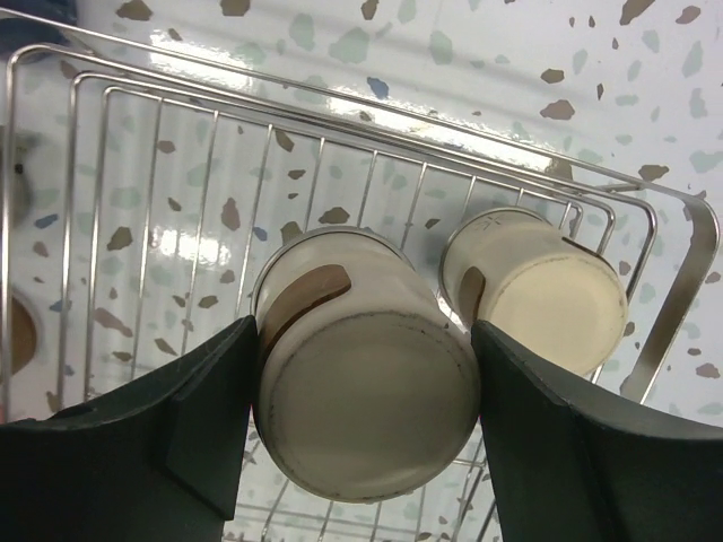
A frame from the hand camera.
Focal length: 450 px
(1) Check whether the camera can see a cream cup.
Solution: Yes
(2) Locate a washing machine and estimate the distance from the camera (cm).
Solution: Washing machine not visible
(3) Locate the dish rack with one point.
Solution: (x=667, y=305)
